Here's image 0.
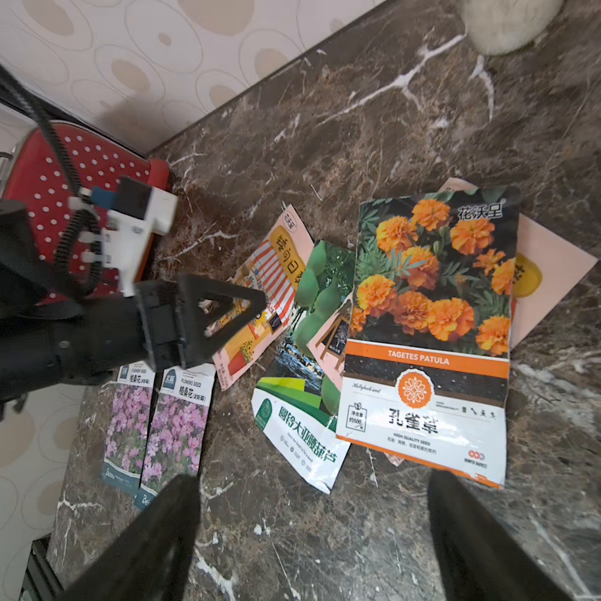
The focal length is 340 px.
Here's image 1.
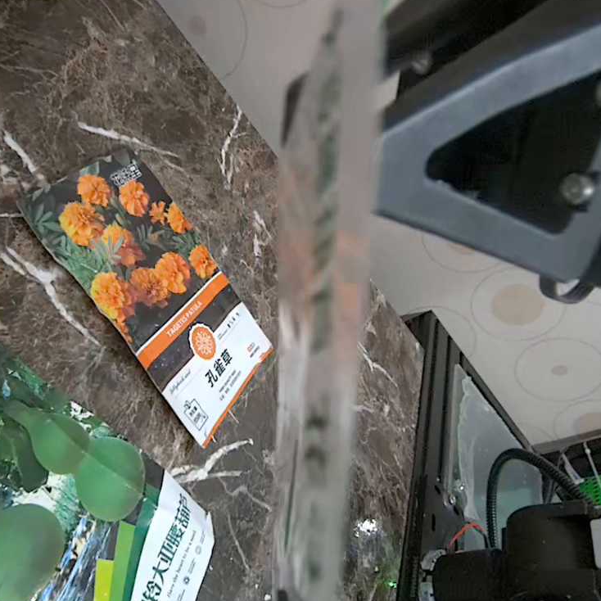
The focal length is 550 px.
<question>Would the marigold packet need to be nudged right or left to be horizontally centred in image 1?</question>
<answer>Right</answer>
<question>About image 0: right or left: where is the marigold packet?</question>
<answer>Right</answer>
